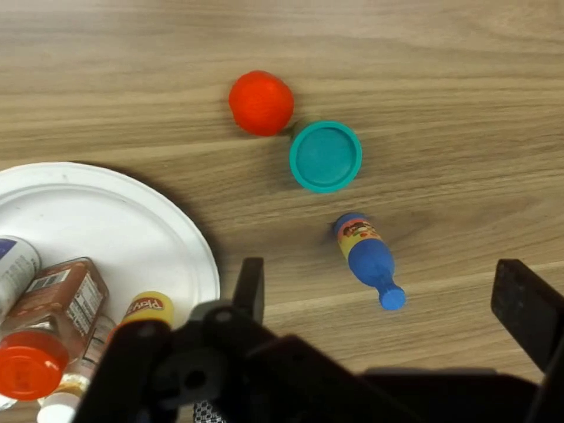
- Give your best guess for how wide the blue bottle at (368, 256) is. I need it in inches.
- 1.3 in.
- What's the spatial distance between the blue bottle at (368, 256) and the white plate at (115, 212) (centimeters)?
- 20.0 cm.
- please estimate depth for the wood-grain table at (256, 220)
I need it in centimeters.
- 36.6 cm.
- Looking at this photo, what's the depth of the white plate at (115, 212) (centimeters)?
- 34.1 cm.
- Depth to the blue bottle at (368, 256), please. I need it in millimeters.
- 313 mm.
